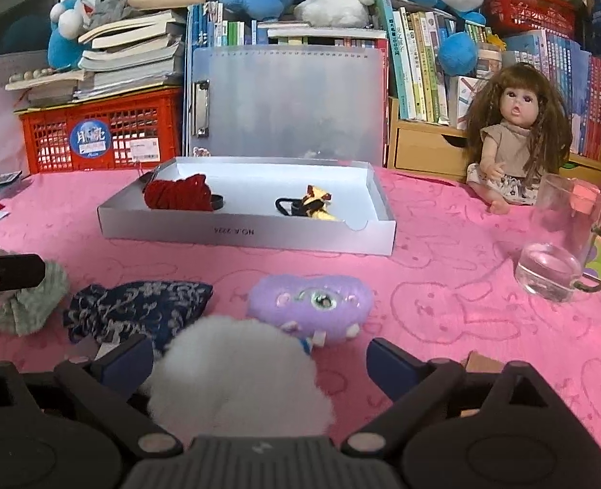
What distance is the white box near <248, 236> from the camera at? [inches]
around 13.0 in

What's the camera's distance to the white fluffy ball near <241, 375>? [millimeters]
around 150 mm

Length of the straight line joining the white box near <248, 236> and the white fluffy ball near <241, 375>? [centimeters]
around 19.4 cm

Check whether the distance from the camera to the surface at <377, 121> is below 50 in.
yes

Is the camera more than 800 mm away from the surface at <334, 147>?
no

